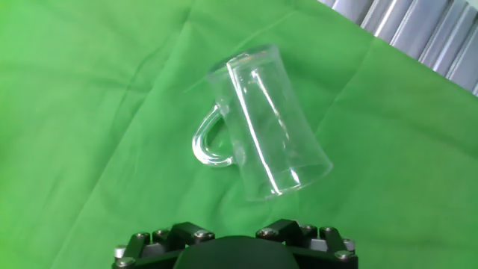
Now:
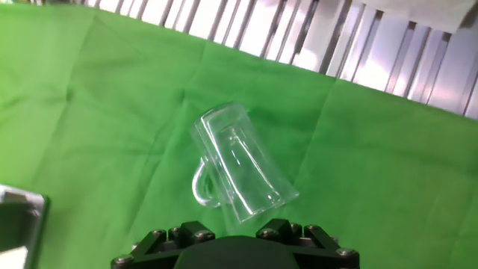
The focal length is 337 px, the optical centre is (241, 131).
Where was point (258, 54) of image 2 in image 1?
out of view
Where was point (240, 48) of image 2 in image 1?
out of view
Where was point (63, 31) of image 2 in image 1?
out of view
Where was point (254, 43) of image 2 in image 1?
out of view
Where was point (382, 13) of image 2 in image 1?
out of view
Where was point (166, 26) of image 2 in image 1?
out of view
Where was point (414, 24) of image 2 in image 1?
out of view
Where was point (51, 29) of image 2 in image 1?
out of view
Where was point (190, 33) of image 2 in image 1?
out of view
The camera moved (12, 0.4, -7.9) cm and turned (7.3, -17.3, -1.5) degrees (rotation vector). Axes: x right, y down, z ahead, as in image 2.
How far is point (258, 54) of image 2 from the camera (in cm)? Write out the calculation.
In image 1: out of view, so can't triangulate
Depth ≈ 42.3 cm
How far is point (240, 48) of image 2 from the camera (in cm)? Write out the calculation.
In image 1: out of view, so can't triangulate
Depth ≈ 42.8 cm
